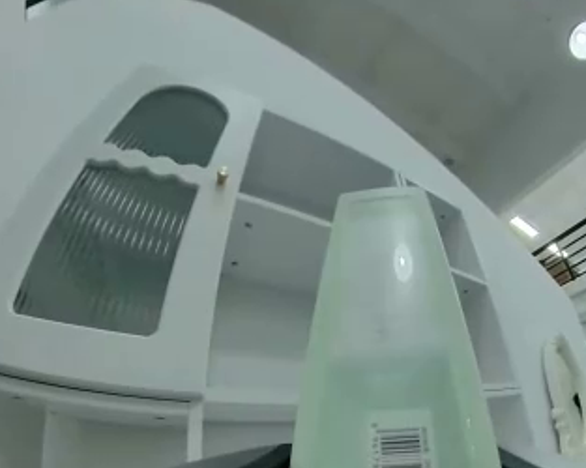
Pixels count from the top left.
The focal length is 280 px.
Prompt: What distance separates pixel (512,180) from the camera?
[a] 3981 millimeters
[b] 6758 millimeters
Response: [a] 3981 millimeters

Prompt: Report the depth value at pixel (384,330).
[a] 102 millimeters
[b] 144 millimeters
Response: [a] 102 millimeters

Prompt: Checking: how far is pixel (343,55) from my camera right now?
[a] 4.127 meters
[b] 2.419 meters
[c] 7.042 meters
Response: [a] 4.127 meters

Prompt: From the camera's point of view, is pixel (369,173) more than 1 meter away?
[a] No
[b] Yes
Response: [a] No

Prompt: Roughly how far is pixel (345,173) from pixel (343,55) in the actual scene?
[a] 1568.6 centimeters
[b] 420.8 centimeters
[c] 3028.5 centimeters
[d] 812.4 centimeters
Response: [b] 420.8 centimeters

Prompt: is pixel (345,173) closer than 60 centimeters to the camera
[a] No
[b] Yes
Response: [a] No

